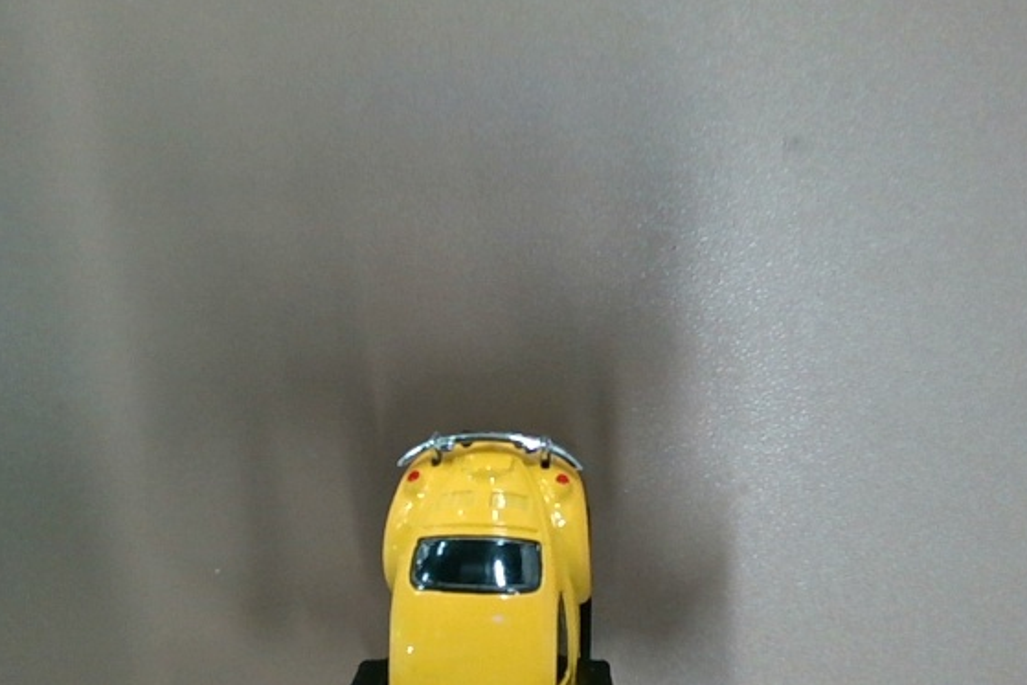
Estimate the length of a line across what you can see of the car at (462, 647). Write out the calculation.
True size ≈ 4.1 cm
Opposite edges: (390, 647), (585, 647)
Apparent size = 585 - 390 = 195 px
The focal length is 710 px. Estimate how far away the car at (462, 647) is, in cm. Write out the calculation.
Distance = focal length · true size / apparent size = 710 · 4.1 / 195 = 14.9 cm
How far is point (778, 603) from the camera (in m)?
0.167
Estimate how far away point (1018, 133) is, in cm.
14.7
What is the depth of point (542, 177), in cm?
15.6
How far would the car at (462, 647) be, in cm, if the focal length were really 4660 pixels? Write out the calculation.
Distance = focal length · true size / apparent size = 4660 · 4.1 / 195 = 98.0 cm
